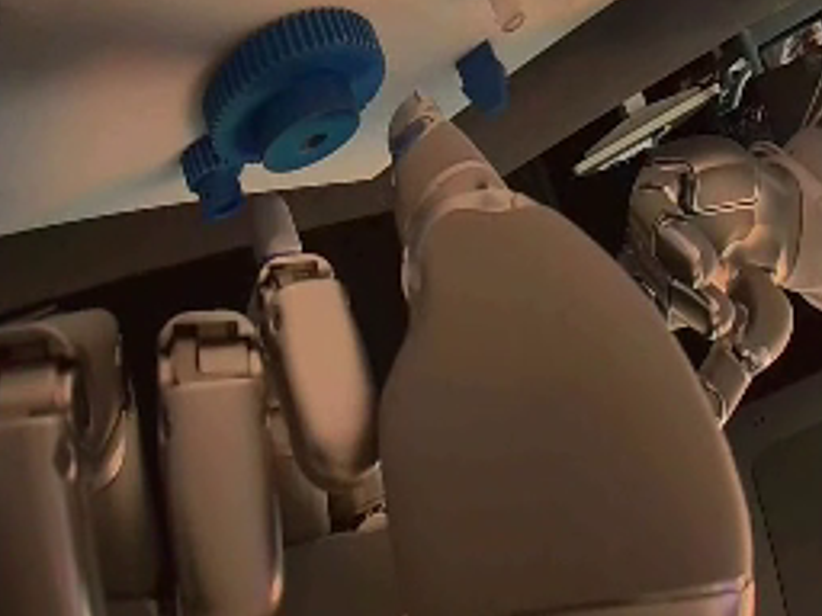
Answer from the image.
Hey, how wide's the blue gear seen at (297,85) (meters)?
0.056 meters wide.

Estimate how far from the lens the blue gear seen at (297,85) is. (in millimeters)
I'd estimate 120 millimeters.

